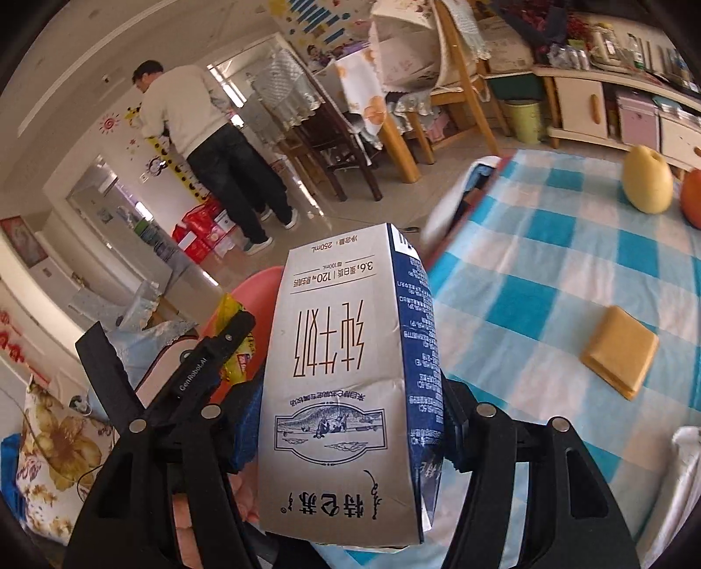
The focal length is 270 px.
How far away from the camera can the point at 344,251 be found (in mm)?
122

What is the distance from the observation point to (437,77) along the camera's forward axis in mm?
973

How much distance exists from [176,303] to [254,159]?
1.820m

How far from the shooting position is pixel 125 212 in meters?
2.798

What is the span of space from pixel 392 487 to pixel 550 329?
0.640 feet

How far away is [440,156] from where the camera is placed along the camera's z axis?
143.9 centimetres

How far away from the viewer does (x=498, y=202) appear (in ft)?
0.984

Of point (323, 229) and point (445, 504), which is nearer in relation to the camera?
point (445, 504)

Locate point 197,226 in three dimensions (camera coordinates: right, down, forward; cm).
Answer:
(-167.4, -69.3, 252.5)

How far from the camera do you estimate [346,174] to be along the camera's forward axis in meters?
1.875

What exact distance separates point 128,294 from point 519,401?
3.616m

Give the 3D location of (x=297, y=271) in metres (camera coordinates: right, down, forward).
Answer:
(-0.026, -0.009, 0.124)

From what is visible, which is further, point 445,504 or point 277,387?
point 445,504

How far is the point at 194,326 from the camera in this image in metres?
0.796

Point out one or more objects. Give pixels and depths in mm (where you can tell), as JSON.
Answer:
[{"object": "tan square block", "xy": [620, 350]}, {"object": "red apple", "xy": [692, 197]}, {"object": "yellow pear", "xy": [647, 180]}, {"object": "person", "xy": [206, 145], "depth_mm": 1284}, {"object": "wrapper", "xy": [231, 309]}, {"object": "bin", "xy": [259, 289], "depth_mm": 397}]

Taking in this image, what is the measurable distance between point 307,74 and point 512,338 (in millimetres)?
1220

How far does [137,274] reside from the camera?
2602 millimetres

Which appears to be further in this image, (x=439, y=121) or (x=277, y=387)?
(x=439, y=121)
